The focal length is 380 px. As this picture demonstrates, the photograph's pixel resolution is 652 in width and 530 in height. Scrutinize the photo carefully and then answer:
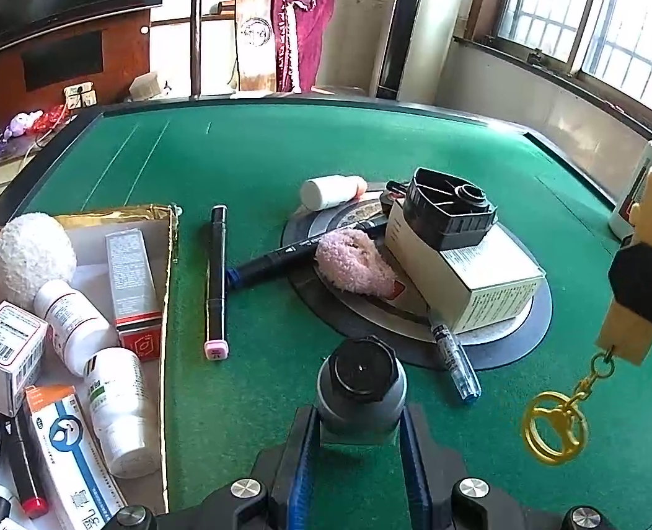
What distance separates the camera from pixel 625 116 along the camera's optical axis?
0.95m

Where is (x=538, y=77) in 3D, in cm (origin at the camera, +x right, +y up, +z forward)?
(86.7, 83.7, 129.8)

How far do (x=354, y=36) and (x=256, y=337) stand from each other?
2072 millimetres

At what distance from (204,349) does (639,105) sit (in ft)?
5.16

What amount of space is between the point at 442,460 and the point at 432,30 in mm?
1948

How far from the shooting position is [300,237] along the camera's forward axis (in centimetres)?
29.7

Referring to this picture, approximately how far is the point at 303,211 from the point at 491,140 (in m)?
0.43

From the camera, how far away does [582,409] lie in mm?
196

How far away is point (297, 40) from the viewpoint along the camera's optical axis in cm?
100.7

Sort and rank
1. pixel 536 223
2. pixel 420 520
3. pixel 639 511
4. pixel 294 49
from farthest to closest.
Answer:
pixel 294 49
pixel 536 223
pixel 639 511
pixel 420 520

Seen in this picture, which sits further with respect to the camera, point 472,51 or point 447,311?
point 472,51

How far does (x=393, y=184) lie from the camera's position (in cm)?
32.7

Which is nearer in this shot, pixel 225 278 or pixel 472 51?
pixel 225 278

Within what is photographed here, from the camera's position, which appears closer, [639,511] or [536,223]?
[639,511]

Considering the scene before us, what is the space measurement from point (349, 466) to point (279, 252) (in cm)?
14.6

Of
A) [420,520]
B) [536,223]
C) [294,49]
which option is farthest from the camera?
[294,49]

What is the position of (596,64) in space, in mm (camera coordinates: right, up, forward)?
(1106, 917, 1154)

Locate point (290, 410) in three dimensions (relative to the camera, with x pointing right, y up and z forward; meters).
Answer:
(-0.019, -0.074, 0.185)

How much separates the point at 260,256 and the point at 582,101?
1475 millimetres

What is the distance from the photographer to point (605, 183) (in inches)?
43.52

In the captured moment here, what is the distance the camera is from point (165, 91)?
168.9cm

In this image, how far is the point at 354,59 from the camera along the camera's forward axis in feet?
6.21

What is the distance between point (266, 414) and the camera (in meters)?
0.18
